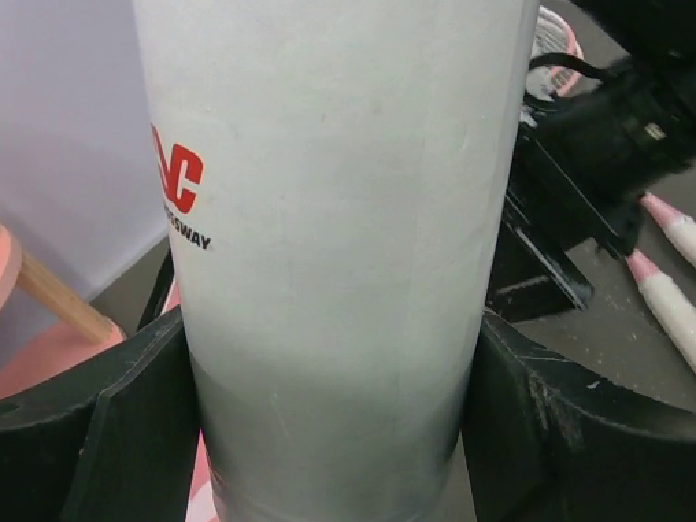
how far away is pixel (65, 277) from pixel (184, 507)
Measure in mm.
659 mm
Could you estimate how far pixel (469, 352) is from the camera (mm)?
108 mm
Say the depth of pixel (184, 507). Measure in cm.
11.9 cm
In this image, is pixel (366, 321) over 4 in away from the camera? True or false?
false
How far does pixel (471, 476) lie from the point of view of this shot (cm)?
12.3 cm
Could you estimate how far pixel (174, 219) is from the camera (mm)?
88 mm
